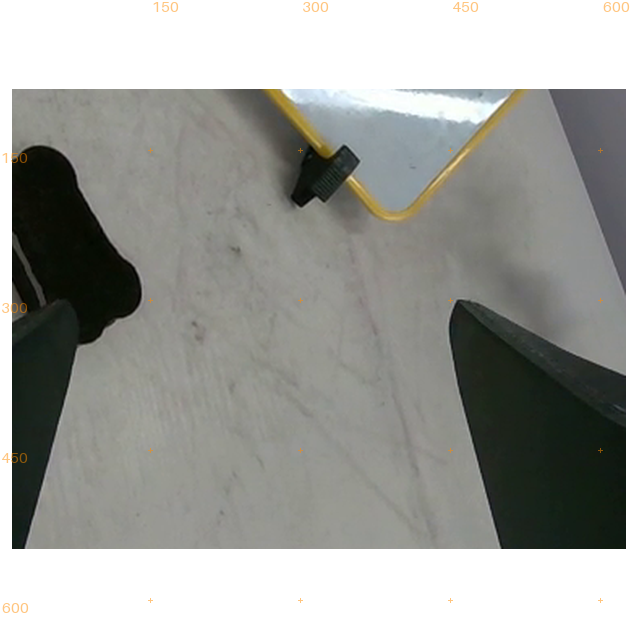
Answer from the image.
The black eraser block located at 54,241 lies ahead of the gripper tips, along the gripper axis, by 5.7 centimeters.
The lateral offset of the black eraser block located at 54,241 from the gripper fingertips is 7.2 centimeters to the left.
